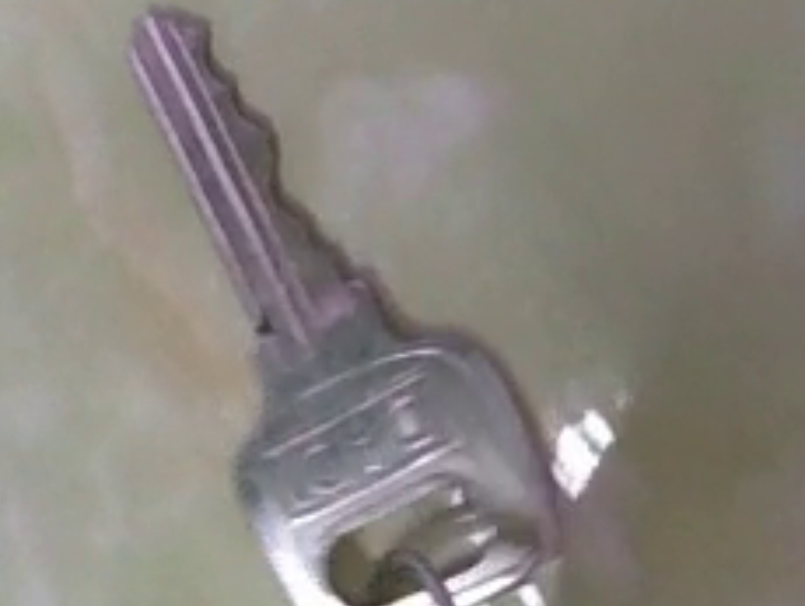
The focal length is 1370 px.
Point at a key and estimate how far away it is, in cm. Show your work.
Location: (390, 443)
Edges: (198, 19), (423, 555)
Apparent size = √((423 - 198)² + (555 - 19)²) = 581 px
Physical size ≈ 4.6 cm
Distance = focal length · physical size / apparent size = 1370 · 4.6 / 581 = 10.8 cm
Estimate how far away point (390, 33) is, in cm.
10.3
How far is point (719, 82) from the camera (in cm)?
9.2
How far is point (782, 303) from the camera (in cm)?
9.2
